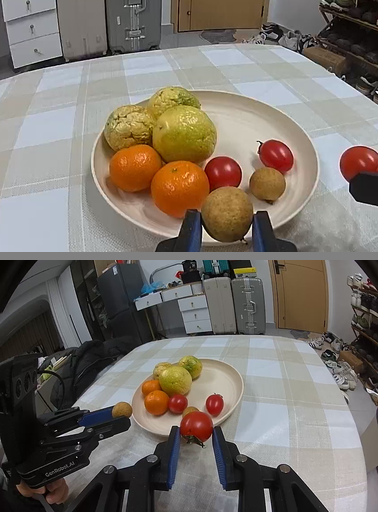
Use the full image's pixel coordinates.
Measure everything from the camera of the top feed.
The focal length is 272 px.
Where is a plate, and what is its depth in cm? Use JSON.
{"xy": [304, 153], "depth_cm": 30.2}
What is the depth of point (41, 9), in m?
1.549
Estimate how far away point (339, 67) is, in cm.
178.5
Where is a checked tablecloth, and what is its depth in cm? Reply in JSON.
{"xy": [26, 206], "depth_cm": 22.3}
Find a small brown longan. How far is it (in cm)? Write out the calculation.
Location: (226, 213)
Opposite edges: (227, 186), (227, 243)
Span in pixels = 243 - 186 = 57 px
True span ≈ 2.7 cm
Distance from the camera = focal length · true span / span in pixels = 272 · 2.7 / 57 = 12.9 cm
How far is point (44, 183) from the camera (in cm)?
25.1
